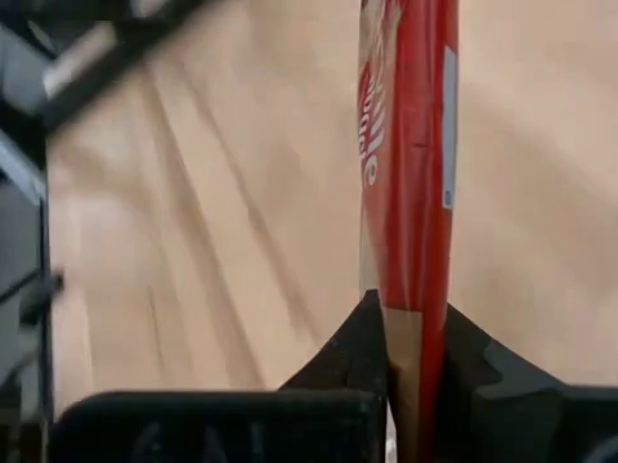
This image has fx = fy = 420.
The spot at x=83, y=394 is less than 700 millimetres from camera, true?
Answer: yes
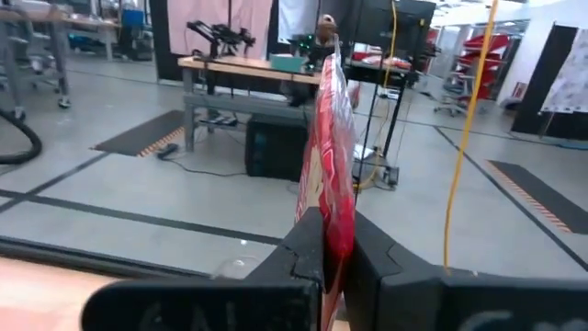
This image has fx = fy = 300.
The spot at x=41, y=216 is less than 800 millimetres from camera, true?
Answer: no
